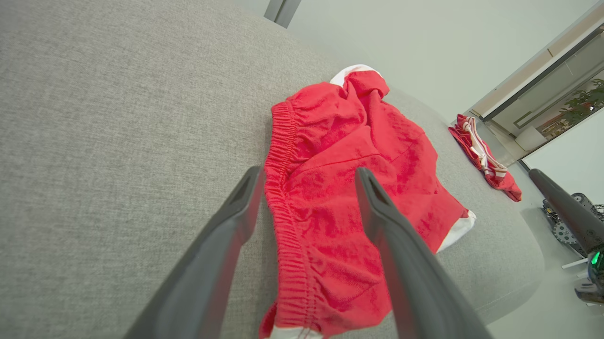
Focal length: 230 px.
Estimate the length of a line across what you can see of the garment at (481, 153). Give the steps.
Physical size ≈ 23.2 cm
Edge pixels: (457, 117), (512, 199)
Size in pixels = √((512 - 457)² + (199 - 117)²) = 99 px
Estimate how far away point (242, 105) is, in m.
0.200
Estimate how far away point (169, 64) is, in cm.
18.4
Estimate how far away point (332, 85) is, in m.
0.232
